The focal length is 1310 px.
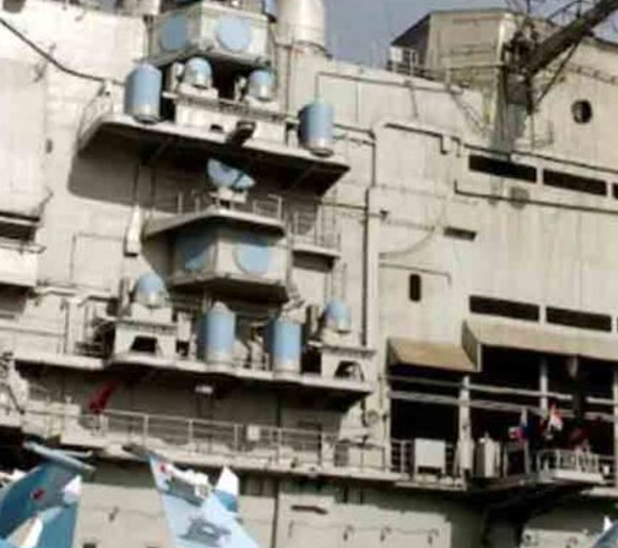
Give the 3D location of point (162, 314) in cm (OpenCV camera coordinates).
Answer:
(-299, 83, 2666)

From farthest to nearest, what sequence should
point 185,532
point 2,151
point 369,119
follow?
point 369,119 > point 2,151 > point 185,532

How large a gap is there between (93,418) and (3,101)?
677 centimetres

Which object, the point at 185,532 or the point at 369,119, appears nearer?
the point at 185,532

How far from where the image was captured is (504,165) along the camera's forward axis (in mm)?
32650

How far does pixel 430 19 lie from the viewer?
3479 cm

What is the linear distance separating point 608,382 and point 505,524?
500 cm

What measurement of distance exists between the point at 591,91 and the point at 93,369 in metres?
15.9

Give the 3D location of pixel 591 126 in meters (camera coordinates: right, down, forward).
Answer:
(7.38, -3.88, 34.51)

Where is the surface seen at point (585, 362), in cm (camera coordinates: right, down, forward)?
(666, 212, 3206)

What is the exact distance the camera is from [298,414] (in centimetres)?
2873

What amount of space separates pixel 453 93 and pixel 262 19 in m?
5.72

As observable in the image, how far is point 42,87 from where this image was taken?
27221 mm

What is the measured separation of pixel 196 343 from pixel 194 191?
144 inches

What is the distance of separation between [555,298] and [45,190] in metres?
12.8

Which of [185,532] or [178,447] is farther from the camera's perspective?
[178,447]

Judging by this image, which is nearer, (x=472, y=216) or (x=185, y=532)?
(x=185, y=532)

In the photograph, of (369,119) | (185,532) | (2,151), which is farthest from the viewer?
(369,119)

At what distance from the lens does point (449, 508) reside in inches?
1161

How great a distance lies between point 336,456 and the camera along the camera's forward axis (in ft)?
94.2

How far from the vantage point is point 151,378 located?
27081 mm

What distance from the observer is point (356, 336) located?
2937 cm

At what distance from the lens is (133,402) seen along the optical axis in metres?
27.4
